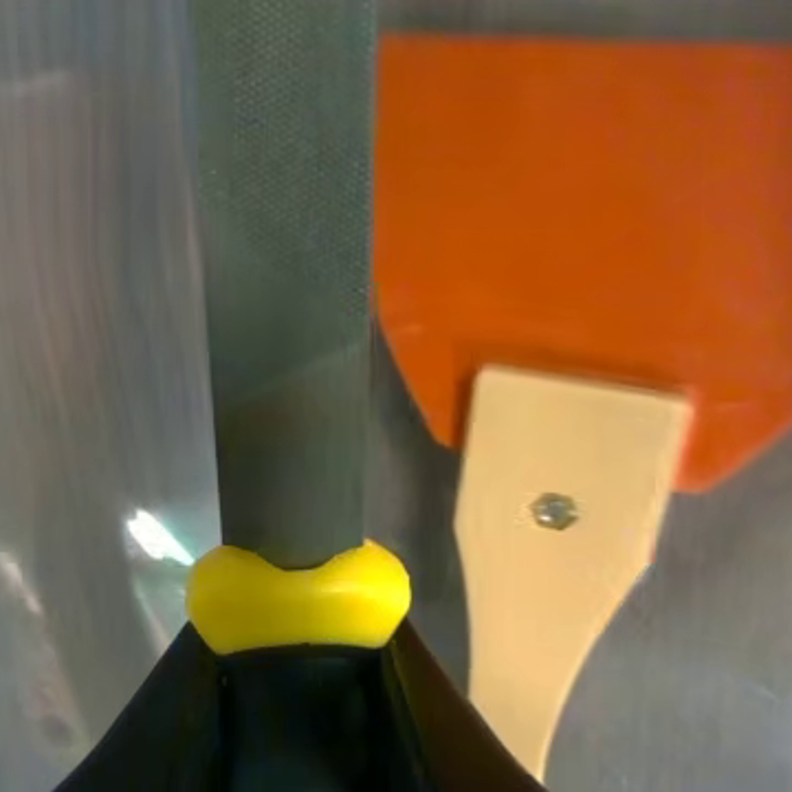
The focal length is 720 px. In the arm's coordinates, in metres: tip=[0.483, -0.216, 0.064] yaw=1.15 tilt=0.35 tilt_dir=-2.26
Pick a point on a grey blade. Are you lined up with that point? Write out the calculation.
Grey blade: at (315, 254)
Going straight down, the gripper lands at: (299, 651)
Offset right in the picture ~ 0.003 m
Offset up in the picture ~ 0.053 m
Picture right, in the arm's axes = (cos(yaw), sin(yaw)) = (cos(1.15), sin(1.15)) = (0.408, 0.913)
Picture up, in the arm's axes = (-sin(yaw), cos(yaw)) = (-0.913, 0.408)
Move = offset right * picture right + offset up * picture up = 0.003 * (0.408, 0.913) + 0.053 * (-0.913, 0.408) = (-0.047, 0.024) m
New position = tip + move = (0.483, -0.216) + (-0.047, 0.024) = (0.436, -0.192) m
Distance to move = sqrt((-0.047)**2 + 0.024**2) = 0.053 m
Lined up (within 0.02 m)? 0.053 >= 0.02, so no
